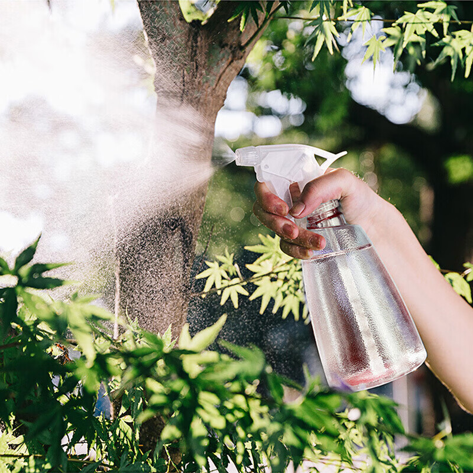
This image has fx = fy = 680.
Tell me the distance from the camera to the spray nozzle. Measure in inches. Leave out the unit. 23.1
I'd like the distance from the camera to the spot at pixel <31, 281>. Measure in inches. Leave out the unit. 16.2
Check whether the distance from the camera to the spray bottle near <343, 281> is below 10 inches. Nope.
